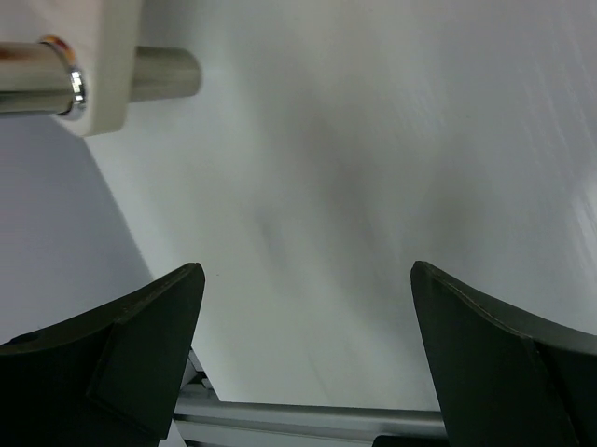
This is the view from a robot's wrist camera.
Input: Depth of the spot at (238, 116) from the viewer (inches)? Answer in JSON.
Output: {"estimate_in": 7.2}
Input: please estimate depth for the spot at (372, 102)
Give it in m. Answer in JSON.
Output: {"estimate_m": 0.148}
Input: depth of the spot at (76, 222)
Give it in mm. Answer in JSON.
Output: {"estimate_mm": 292}
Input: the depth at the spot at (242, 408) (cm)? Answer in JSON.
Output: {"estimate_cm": 27.7}
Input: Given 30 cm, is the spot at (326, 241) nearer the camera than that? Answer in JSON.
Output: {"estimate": true}
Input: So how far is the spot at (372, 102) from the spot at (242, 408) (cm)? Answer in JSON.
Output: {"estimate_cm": 24.2}
